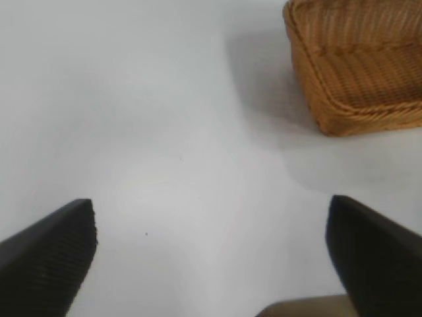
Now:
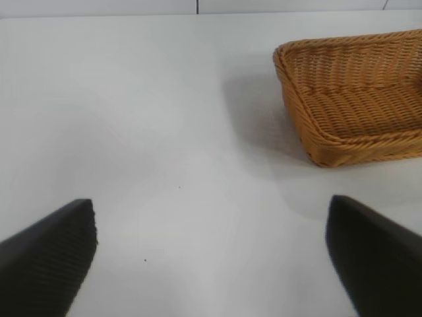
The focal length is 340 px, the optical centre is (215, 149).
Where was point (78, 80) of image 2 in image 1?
[69, 38]
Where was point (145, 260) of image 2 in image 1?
[146, 234]
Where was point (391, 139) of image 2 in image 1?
[407, 108]
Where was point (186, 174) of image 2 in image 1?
[187, 143]
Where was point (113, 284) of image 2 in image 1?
[113, 258]
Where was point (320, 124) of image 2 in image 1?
[330, 89]
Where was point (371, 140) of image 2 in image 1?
[386, 110]
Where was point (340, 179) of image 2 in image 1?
[349, 149]
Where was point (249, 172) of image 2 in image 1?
[253, 141]
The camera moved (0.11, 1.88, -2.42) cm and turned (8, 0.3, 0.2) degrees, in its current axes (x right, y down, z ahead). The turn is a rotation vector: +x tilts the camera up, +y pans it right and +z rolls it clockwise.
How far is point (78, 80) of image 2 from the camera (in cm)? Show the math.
In image 1: (69, 38)
Lens distortion: small
Without the rotation = (69, 38) rotated by (-8, -0.3, -0.2) degrees = (72, 89)
Shift in y = 89 − 80 = 9 px, too small to triangulate
Depth ≈ 54.3 cm
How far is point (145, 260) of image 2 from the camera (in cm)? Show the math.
In image 1: (146, 234)
Lens distortion: small
Without the rotation = (146, 234) rotated by (-8, -0.3, -0.2) degrees = (141, 287)
Shift in y = 287 − 260 = 27 px
Pixels from centre = 287 − 149 = 138 px
Depth = (focal length × move down − pixels from centre × move ahead) ÷ shift = (340 × 1.88 − 138 × (-2.42)) ÷ 27 = (639.2 − (-333.96)) ÷ 27 = 973.16 ÷ 27 = 36.0 cm
